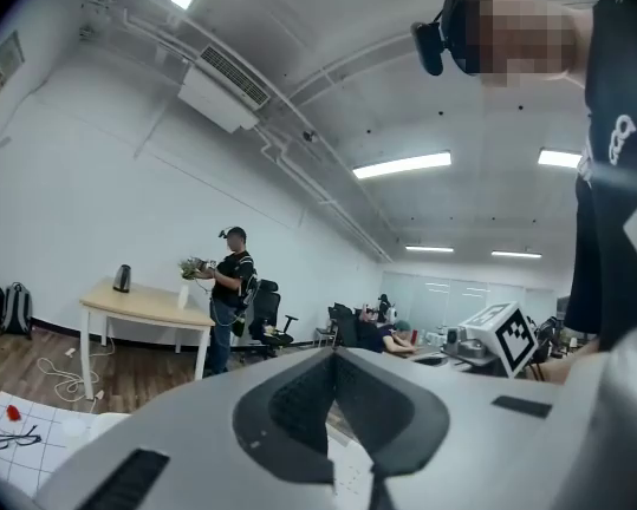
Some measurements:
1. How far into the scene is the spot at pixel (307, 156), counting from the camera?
300.2 centimeters
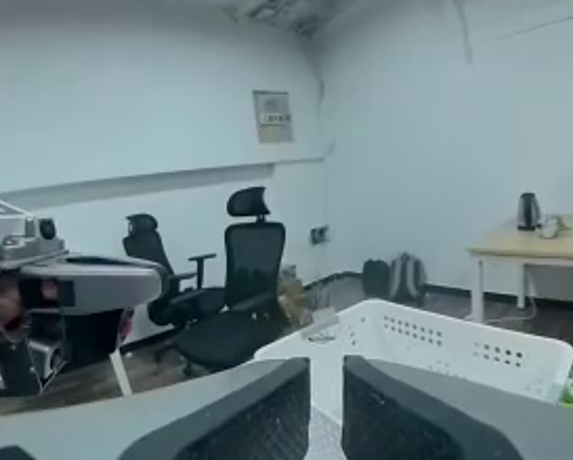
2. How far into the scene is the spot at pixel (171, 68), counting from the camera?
258.7 centimeters
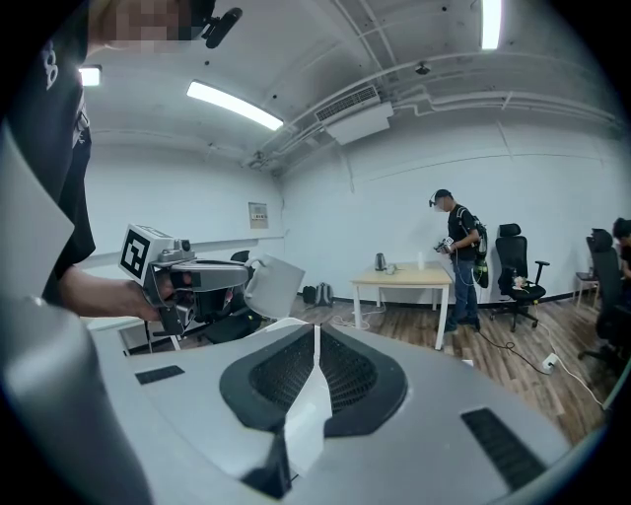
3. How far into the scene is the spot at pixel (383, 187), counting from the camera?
218.8 centimeters
